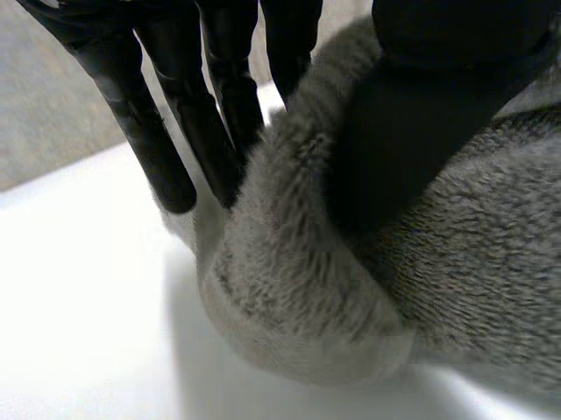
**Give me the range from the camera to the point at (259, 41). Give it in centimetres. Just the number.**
60.9

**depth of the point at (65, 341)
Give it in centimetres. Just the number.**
30.9

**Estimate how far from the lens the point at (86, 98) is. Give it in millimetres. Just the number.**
558

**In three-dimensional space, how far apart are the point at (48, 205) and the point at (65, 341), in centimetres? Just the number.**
26.2

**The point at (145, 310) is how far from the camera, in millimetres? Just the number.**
321

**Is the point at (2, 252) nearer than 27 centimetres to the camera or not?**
no

